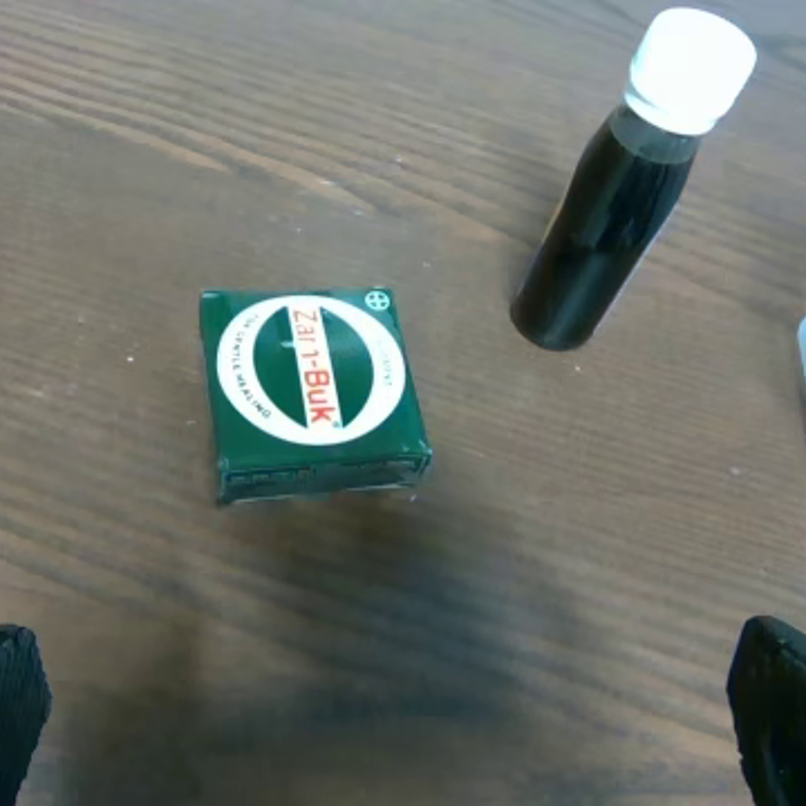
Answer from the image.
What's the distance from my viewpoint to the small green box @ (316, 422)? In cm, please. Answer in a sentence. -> The photo places the small green box at a depth of 20.6 centimeters.
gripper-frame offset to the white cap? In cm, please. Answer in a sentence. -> Getting the fingertips onto the white cap requires moving 8.8 centimeters right, 7.1 centimeters up and 14.5 centimeters forward.
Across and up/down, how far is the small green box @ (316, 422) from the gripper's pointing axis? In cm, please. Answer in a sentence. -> Aligning the claw with the small green box @ (316, 422) in the gripper's own frame takes 1.4 centimeters left and 2.3 centimeters down.
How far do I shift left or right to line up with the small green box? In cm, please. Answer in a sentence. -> The lateral offset of the small green box from the gripper fingertips is 1.4 centimeters left.
